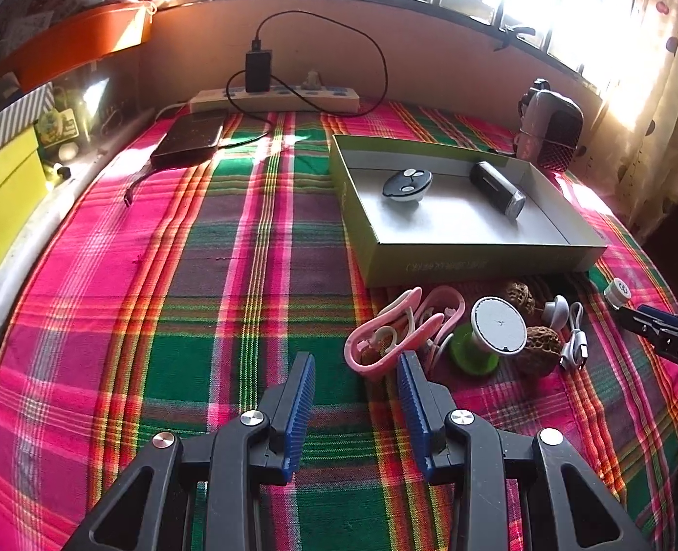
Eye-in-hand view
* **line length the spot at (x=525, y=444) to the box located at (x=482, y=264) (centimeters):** 13
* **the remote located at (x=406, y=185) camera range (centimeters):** 23
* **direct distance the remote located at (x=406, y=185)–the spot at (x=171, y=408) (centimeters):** 23
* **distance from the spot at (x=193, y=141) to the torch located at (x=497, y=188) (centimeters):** 31
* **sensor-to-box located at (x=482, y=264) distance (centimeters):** 18
